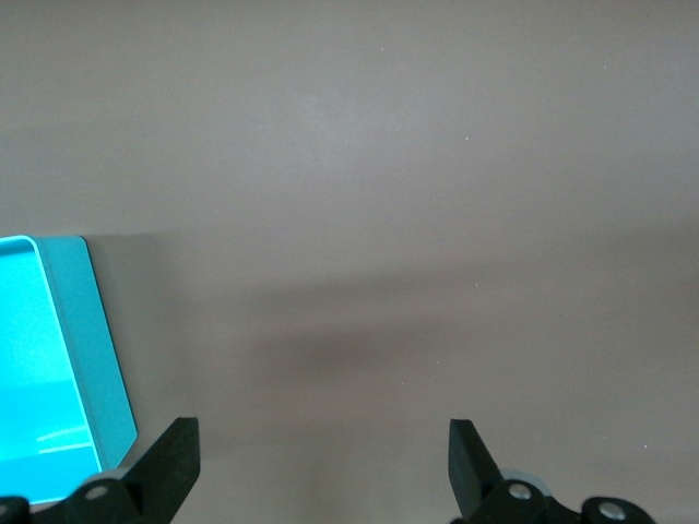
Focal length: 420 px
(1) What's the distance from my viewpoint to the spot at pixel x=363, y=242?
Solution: 563 mm
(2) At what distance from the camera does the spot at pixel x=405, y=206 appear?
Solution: 555 mm
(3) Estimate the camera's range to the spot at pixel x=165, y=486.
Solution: 123 mm
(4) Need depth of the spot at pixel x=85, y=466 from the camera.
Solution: 575 mm
